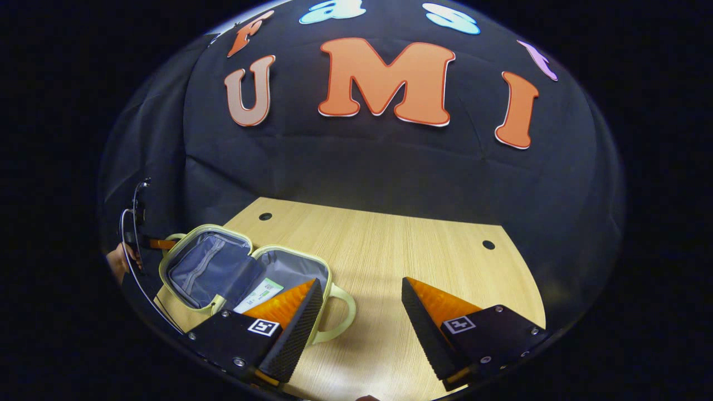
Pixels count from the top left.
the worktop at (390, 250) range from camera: 505 mm
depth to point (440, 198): 570 mm
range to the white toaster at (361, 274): not found
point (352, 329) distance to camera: 286 mm
